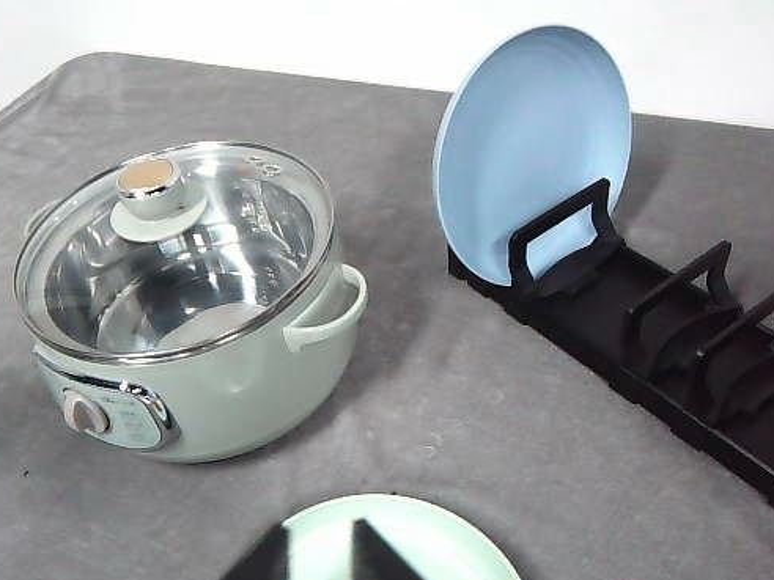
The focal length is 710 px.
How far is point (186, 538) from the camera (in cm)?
52.0
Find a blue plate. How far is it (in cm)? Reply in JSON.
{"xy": [534, 129], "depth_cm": 58.6}
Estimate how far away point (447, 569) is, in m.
0.467
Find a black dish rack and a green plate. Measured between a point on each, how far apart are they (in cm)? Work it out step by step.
Black dish rack: pixel (677, 346), depth ~ 53.6 cm
Green plate: pixel (453, 557), depth ~ 46.8 cm
Difference across the image ~ 22.9 cm
Depth difference = 53.6 - 46.8 = 6.8 cm
Total distance = sqrt(difference across the image**2 + depth difference**2) = sqrt(22.9**2 + 6.8**2) = 23.9 cm
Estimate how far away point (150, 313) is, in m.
0.617
